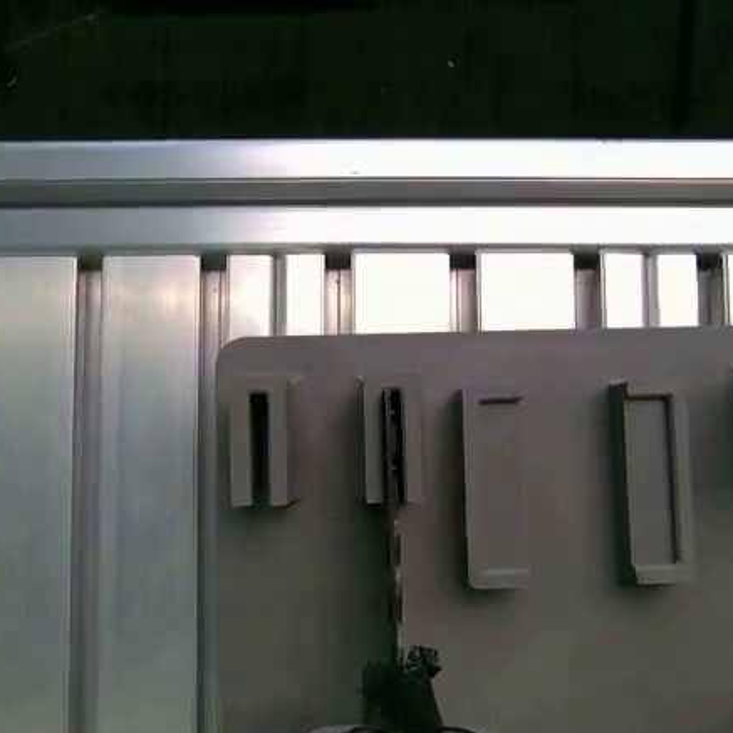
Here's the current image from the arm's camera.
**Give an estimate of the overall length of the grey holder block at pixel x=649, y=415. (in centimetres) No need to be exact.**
Roughly 6 cm.

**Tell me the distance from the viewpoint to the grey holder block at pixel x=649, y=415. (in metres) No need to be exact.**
It's about 0.19 m away.

